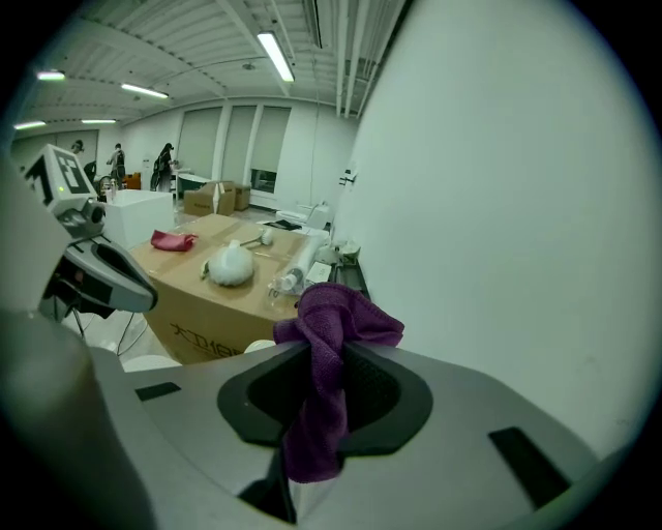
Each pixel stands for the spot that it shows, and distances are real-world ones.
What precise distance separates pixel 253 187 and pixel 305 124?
6.154 ft

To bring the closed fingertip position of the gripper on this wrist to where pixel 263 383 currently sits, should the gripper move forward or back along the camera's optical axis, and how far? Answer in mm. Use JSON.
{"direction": "back", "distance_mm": 50}

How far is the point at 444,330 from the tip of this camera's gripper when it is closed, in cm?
14.9

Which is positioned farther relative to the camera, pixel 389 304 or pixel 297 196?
pixel 297 196

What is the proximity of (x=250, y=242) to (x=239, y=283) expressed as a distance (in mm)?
257

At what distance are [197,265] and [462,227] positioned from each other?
61.0 centimetres

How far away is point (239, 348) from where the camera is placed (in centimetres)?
38.3

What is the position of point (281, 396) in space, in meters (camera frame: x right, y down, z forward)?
(-0.026, 0.074, 0.068)

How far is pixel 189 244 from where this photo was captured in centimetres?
45.3

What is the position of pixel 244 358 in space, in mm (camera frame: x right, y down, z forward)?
(-43, 50, 67)

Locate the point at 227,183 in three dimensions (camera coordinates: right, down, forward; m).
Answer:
(-1.815, -1.373, 2.333)

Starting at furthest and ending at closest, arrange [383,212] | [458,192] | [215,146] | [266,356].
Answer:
[215,146], [383,212], [458,192], [266,356]

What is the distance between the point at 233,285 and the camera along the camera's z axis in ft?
1.20

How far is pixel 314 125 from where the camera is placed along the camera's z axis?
2.68 meters

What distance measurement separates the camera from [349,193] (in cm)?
150.6

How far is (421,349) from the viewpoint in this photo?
0.17m

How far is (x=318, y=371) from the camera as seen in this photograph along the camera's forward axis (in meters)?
0.09

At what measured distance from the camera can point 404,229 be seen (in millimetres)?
301

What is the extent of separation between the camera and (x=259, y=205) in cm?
350.6

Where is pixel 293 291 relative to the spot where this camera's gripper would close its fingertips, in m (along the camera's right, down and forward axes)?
(-0.086, 0.025, 0.288)

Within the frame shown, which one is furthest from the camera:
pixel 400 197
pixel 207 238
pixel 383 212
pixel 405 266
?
pixel 207 238

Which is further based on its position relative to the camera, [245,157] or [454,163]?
[245,157]

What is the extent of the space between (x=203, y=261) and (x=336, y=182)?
128.24 inches

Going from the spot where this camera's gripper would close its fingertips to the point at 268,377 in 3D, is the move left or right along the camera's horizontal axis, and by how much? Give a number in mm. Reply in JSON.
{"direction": "left", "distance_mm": 21}

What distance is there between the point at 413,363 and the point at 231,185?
11.038ft

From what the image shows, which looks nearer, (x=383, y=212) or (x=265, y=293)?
(x=265, y=293)

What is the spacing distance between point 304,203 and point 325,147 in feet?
4.23
